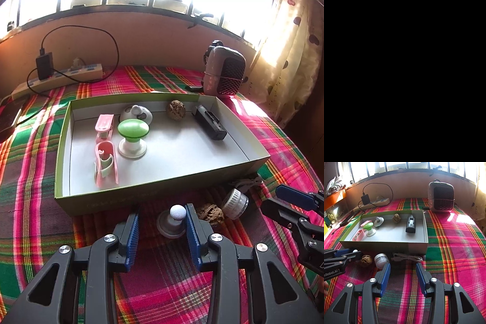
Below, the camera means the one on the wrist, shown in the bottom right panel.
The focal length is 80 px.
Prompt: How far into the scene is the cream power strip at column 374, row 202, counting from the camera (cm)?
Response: 41.6 cm

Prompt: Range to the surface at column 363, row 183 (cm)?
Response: 39.7 cm

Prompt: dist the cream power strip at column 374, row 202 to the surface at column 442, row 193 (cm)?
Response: 37.9 cm

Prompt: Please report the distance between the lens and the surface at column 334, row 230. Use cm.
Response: 29.1 cm

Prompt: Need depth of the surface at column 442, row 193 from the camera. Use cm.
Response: 23.1 cm

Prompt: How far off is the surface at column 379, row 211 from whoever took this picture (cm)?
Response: 36.2 cm

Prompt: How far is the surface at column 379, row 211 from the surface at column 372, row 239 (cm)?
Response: 21.7 cm

